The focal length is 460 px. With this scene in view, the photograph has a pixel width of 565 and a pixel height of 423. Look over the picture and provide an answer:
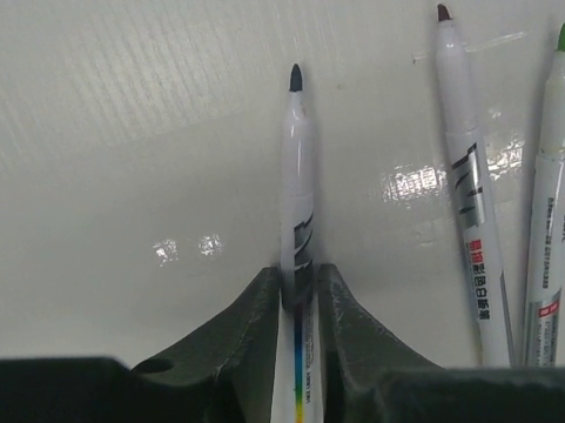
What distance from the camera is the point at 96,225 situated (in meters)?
0.148

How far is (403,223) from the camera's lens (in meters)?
0.139

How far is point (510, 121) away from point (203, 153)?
8.9 centimetres

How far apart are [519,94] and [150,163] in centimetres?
10.8

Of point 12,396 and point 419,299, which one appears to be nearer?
point 12,396

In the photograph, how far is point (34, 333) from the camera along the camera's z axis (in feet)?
0.548

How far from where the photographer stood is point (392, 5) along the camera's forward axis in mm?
115

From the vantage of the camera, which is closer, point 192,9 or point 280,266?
point 192,9

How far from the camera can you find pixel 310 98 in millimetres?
126

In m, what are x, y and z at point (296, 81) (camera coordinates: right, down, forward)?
(0.004, -0.035, 0.123)

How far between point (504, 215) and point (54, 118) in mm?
136

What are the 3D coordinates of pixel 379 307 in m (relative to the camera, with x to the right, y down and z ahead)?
(0.033, 0.032, 0.152)

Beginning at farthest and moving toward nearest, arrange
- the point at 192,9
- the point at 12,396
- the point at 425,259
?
the point at 425,259 > the point at 192,9 > the point at 12,396

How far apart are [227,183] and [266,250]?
2.5 centimetres

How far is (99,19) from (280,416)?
14.5 cm

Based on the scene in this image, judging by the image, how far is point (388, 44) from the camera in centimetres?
11.9

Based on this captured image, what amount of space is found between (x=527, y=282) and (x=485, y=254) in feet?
0.066

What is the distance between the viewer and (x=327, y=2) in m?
0.116

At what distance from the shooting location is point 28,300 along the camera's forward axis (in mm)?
161

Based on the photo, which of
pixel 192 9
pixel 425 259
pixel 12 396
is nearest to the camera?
pixel 12 396

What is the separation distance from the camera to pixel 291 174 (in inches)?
5.24

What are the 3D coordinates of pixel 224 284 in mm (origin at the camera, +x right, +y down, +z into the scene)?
(-19, 24, 153)

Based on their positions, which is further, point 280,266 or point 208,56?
point 280,266
